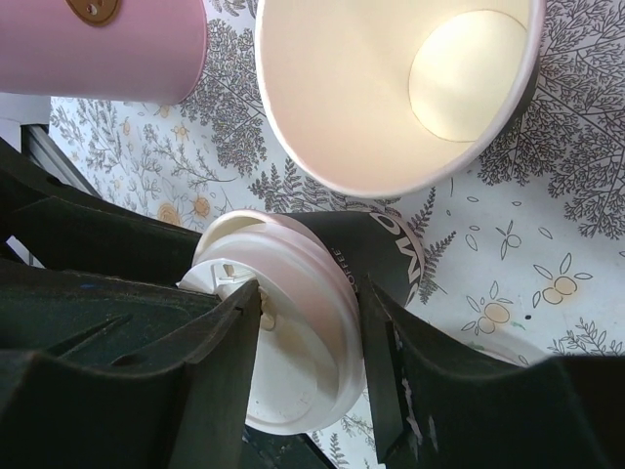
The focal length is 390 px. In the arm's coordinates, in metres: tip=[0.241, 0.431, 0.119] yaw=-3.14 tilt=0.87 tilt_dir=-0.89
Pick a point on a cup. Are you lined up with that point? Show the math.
Cup: at (385, 95)
Where the gripper would land, going straight down: (309, 288)
Offset right in the image: about -0.005 m (measured parallel to the ground, though from here the point appears right of the landing spot)
Offset up in the image: about 0.078 m
Image right, in the arm's axes = (cos(yaw), sin(yaw)) = (cos(-3.14), sin(-3.14)) = (-1.000, -0.002)
Image up, in the arm's axes = (-sin(yaw), cos(yaw)) = (0.002, -1.000)
Move = offset right * image right + offset up * image up = -0.005 * (-1.000, -0.002) + 0.078 * (0.002, -1.000) = (0.005, -0.078) m
New position = tip + move = (0.241, 0.431) + (0.005, -0.078) = (0.246, 0.353) m
Length of the move = sqrt(0.005^2 + (-0.078)^2) = 0.078 m
Lined up (within 0.02 m)? 0.078 >= 0.02, so no
